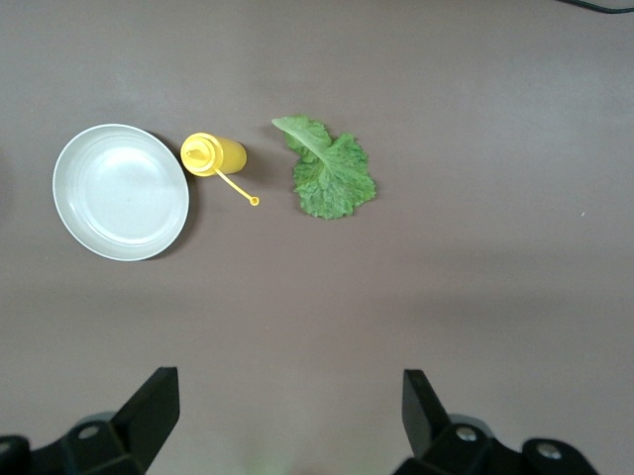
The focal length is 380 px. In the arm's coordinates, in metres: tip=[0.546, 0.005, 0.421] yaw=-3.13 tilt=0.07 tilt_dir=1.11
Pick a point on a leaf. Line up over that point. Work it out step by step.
Leaf: at (333, 180)
Where the gripper would land: (317, 229)
Offset right in the picture ≈ 0.023 m
Offset up in the picture ≈ 0.074 m
Picture right, in the arm's axes = (cos(yaw), sin(yaw)) = (cos(-3.13), sin(-3.13)) = (-1.000, -0.012)
Picture up, in the arm's axes = (-sin(yaw), cos(yaw)) = (0.012, -1.000)
Move = offset right × picture right + offset up × picture up = 0.023 × (-1.000, -0.012) + 0.074 × (0.012, -1.000) = (-0.022, -0.074) m
Goal = tip + move = (0.546, 0.005) + (-0.022, -0.074) = (0.524, -0.069) m
Length of the move = √((-0.022)² + (-0.074)²) = 0.077 m
Lined up to begin with (within 0.02 m)? 0.077 ≥ 0.02, so no
